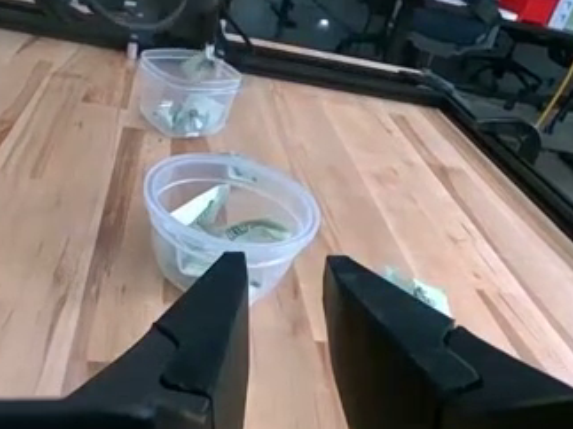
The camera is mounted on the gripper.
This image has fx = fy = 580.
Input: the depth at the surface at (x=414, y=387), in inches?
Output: ~2.7 in
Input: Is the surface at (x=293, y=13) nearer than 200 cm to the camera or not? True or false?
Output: false
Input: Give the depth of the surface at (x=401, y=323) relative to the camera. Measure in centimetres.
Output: ~7.9 cm
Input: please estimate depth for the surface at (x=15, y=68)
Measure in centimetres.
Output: ~56.9 cm
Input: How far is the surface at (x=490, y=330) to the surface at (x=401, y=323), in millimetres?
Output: ~341 mm
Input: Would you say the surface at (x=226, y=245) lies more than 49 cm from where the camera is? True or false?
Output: false
